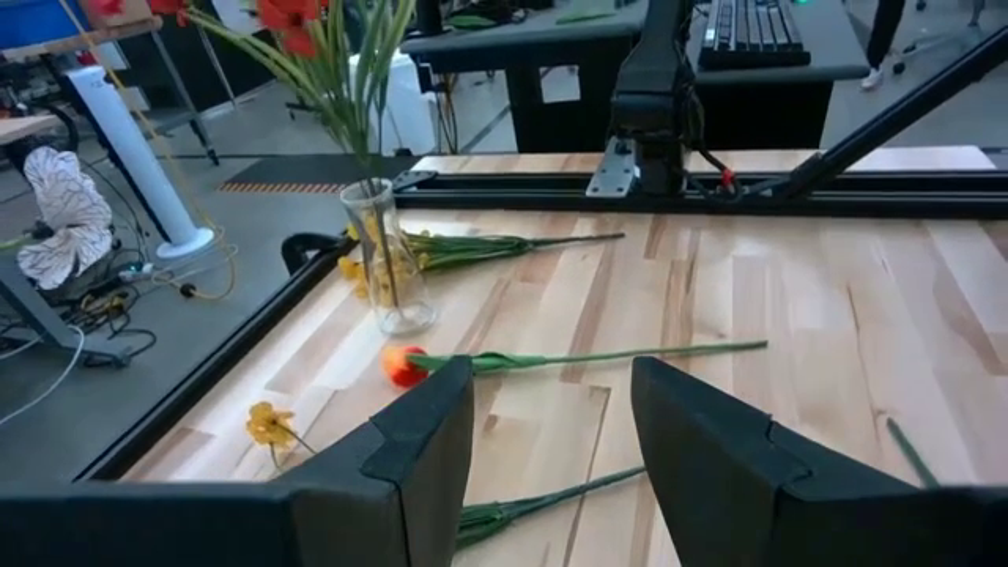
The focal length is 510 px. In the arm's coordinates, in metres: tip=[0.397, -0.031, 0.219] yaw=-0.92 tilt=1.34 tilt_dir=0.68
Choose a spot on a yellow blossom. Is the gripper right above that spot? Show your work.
Yellow blossom: pixel (270, 424)
Where the gripper would land: below the picture
Offset right in the picture: about -0.212 m
Offset up in the picture: about 0.179 m
Picture right, in the arm's axes = (cos(yaw), sin(yaw)) = (cos(-0.92), sin(-0.92)) = (0.606, -0.796)
Picture up, in the arm's axes = (-sin(yaw), cos(yaw)) = (0.796, 0.606)
Move = offset right * picture right + offset up * picture up = -0.212 * (0.606, -0.796) + 0.179 * (0.796, 0.606) = (0.014, 0.277) m
Target = tip + move = (0.397, -0.031) + (0.014, 0.277) = (0.411, 0.246) m
Distance to move = sqrt(0.014^2 + 0.277^2) = 0.277 m
Lined up (within 0.02 m)? 0.277 >= 0.02, so no
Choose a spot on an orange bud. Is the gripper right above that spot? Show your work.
Orange bud: pixel (407, 366)
Where the gripper would land: below the picture
Offset right in the picture: about -0.117 m
Offset up in the picture: about 0.232 m
Picture right, in the arm's axes = (cos(yaw), sin(yaw)) = (cos(-0.92), sin(-0.92)) = (0.606, -0.796)
Picture up, in the arm's axes = (-sin(yaw), cos(yaw)) = (0.796, 0.606)
Move = offset right * picture right + offset up * picture up = -0.117 * (0.606, -0.796) + 0.232 * (0.796, 0.606) = (0.114, 0.234) m
Target = tip + move = (0.397, -0.031) + (0.114, 0.234) = (0.511, 0.203) m
Distance to move = sqrt(0.114^2 + 0.234^2) = 0.260 m
Lined up (within 0.02 m)? 0.260 >= 0.02, so no
